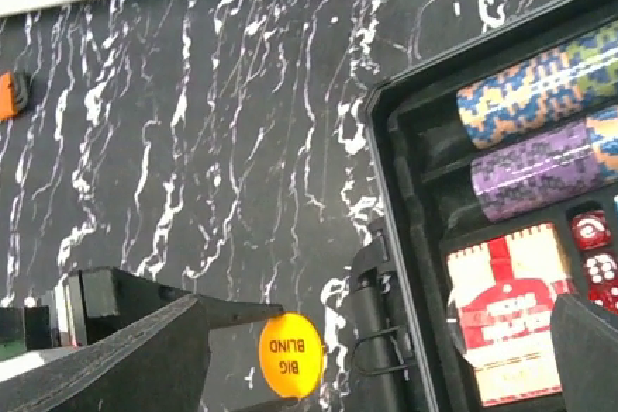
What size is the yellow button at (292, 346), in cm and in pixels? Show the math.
Physical span: about 4.7 cm
Edge pixels: (292, 314), (292, 397)
Span in the image = 397 - 314 = 83 px
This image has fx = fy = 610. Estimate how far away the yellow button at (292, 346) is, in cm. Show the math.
Distance = focal length * physical span / span in the image = 610 * 4.7 / 83 = 34.5 cm
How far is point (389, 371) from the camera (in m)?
0.387
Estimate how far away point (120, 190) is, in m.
0.568
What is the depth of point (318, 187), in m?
0.458
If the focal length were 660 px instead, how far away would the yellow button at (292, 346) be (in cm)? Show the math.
Distance = focal length * physical span / span in the image = 660 * 4.7 / 83 = 37.4 cm
